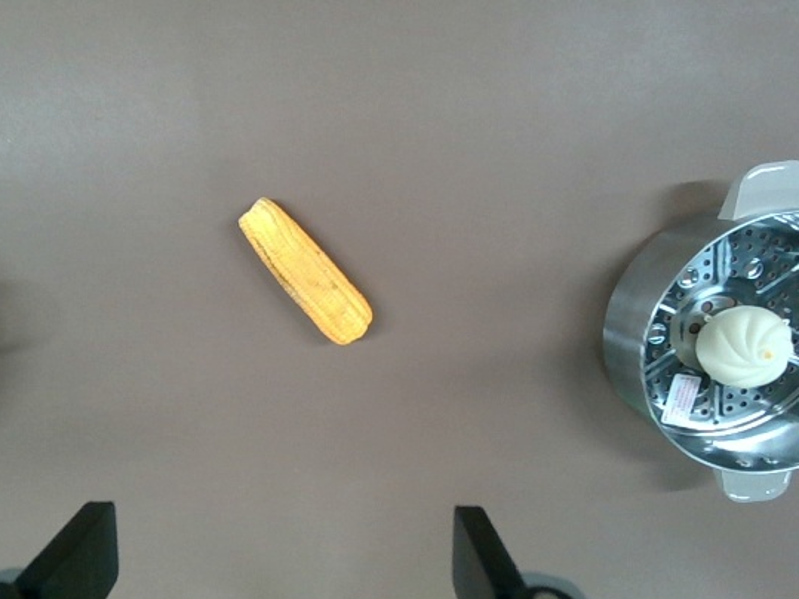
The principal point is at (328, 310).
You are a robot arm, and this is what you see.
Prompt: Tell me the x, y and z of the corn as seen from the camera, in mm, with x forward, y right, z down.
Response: 508, -37, -54

